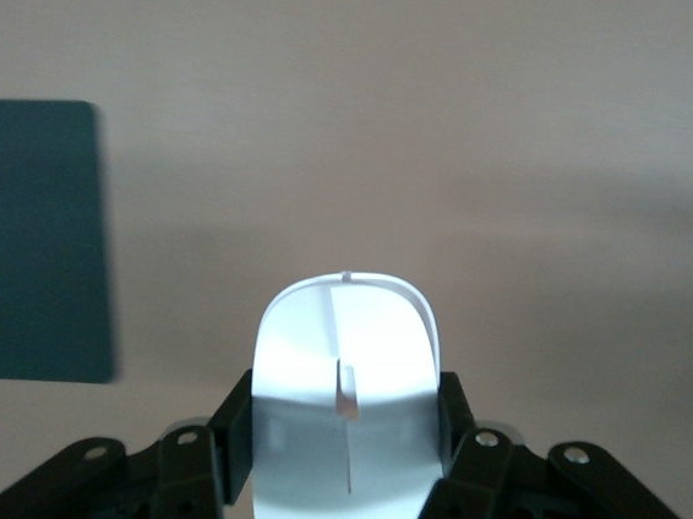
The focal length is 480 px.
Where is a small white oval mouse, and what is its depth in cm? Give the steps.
Pixel: (347, 369)
Endpoints: (252, 395), (436, 395)
Apparent size = 436 − 252 = 184 px
True size ≈ 5.2 cm
Depth = focal length × true size / apparent size = 480 × 5.2 / 184 = 13.6 cm
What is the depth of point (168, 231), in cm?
33.2
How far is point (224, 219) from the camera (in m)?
0.328
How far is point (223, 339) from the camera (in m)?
0.344
